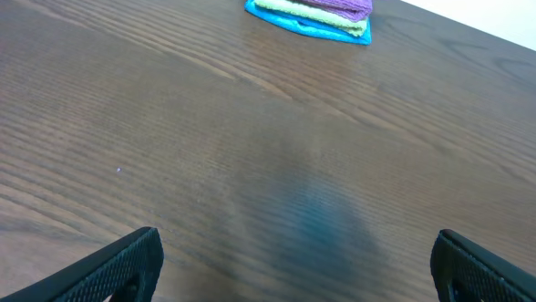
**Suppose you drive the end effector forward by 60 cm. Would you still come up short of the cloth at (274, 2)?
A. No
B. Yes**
A.

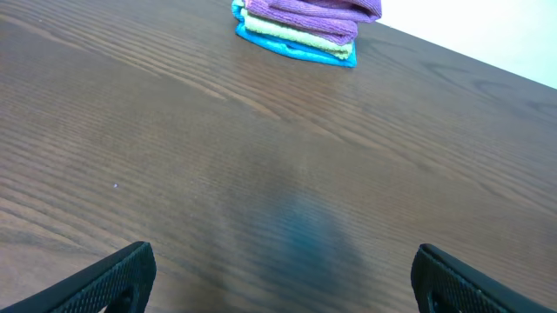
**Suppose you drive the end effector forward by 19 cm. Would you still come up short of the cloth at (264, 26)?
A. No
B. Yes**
B.

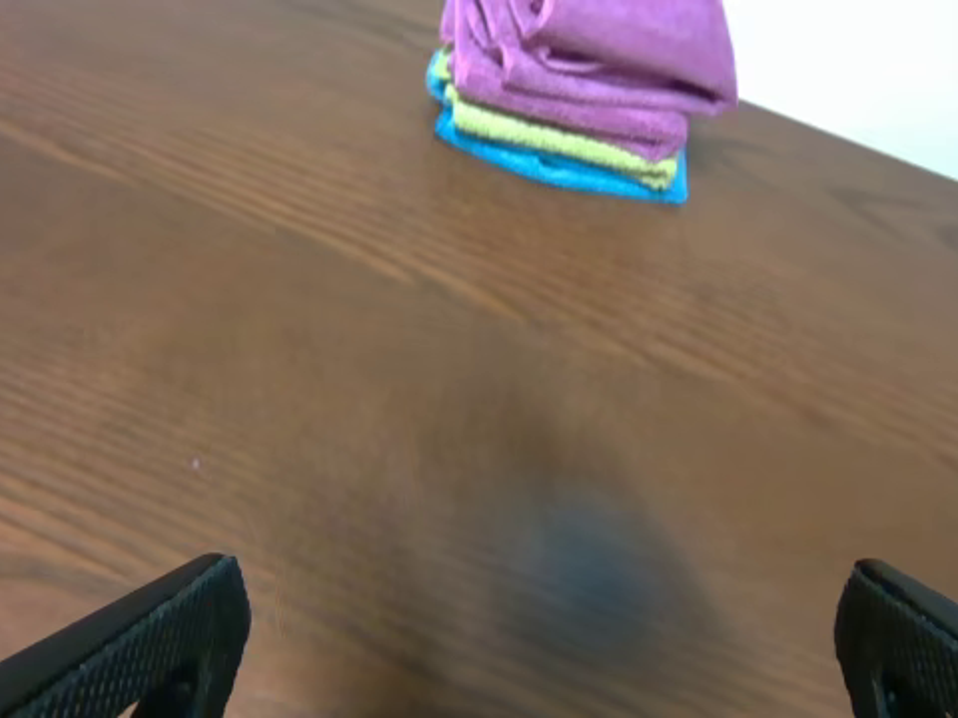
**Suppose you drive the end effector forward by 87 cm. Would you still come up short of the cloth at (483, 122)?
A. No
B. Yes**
A.

